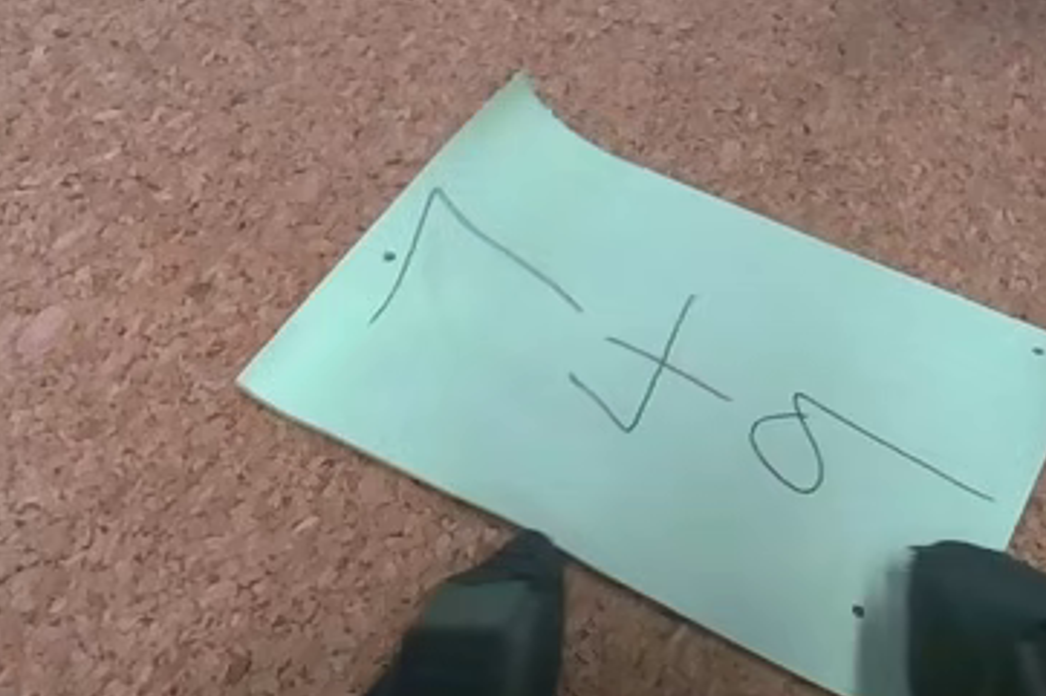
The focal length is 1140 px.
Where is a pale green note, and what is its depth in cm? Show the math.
Location: (732, 408)
Edges: (373, 226), (1006, 542)
Size in pixels = sqrt((1006 - 373)**2 + (542 - 226)**2) = 707 px
Real size ~ 7.7 cm
Depth = focal length * real size / size in pixels = 1140 * 7.7 / 707 = 12.4 cm
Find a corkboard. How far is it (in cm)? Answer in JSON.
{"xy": [56, 602], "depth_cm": 10.5}
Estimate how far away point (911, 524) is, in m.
0.111
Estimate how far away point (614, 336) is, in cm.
12.2
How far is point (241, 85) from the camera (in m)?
0.144
